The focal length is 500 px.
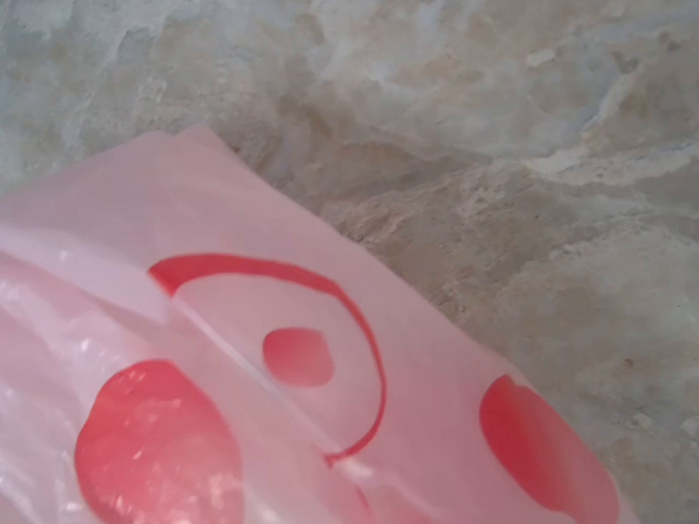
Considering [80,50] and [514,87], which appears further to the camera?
[80,50]

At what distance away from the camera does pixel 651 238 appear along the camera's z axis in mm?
211

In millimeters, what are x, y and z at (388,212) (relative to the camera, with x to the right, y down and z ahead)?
(15, -19, 229)

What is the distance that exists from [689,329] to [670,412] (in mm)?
30

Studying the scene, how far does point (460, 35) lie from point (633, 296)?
123mm

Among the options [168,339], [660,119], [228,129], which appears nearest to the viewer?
[168,339]

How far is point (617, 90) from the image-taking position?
0.22 m

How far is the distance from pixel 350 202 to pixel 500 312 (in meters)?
0.08

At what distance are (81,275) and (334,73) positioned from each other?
0.15m

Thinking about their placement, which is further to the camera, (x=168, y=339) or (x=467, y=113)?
(x=467, y=113)

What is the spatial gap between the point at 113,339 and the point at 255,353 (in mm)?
41

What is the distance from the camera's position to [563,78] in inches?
8.82

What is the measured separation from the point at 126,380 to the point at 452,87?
0.18 m

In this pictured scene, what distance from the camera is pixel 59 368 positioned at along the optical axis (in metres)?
0.13

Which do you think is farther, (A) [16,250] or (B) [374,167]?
(B) [374,167]

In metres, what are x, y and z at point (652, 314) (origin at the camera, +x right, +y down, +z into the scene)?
(0.116, 0.021, 0.207)

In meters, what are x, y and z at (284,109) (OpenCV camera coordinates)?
(-0.033, -0.065, 0.243)

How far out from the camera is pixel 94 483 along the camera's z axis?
0.12m

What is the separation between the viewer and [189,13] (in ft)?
0.84

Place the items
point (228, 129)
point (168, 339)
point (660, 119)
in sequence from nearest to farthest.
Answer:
point (168, 339) < point (660, 119) < point (228, 129)

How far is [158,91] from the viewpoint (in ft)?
0.84

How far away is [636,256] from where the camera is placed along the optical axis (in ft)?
0.69

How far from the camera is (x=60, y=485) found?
127mm
